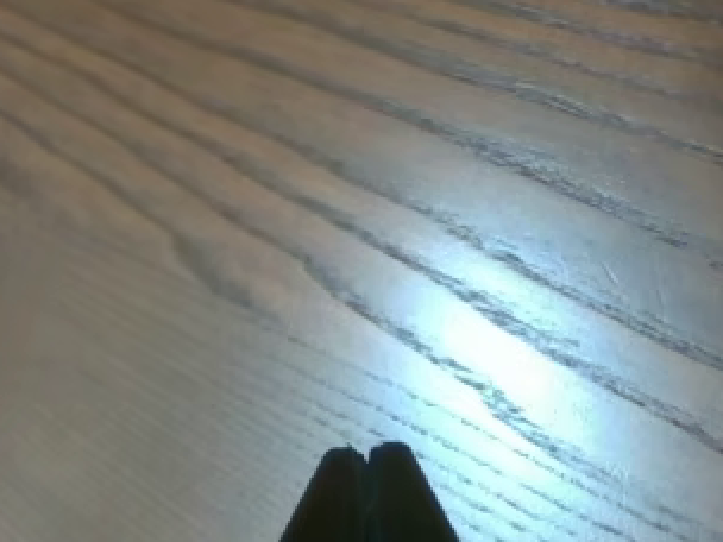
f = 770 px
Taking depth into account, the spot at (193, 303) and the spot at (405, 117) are 8.4 cm apart.
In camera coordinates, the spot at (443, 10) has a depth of 14.3 cm.
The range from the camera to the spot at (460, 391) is 16.8 cm.
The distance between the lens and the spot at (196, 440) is 22.4 cm.
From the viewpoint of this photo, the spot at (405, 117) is 15.4 cm away.
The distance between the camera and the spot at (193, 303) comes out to 20.6 cm.
